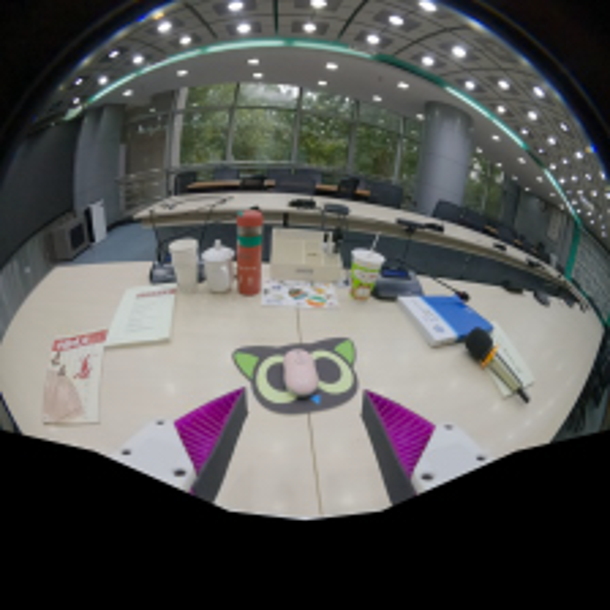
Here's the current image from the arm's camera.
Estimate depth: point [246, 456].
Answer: ~0.29 meters
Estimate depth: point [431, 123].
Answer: ~2.83 meters
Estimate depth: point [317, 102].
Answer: ~3.71 meters
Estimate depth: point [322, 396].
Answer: ~0.39 meters
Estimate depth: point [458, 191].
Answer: ~3.18 meters
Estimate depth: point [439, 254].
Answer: ~2.77 meters
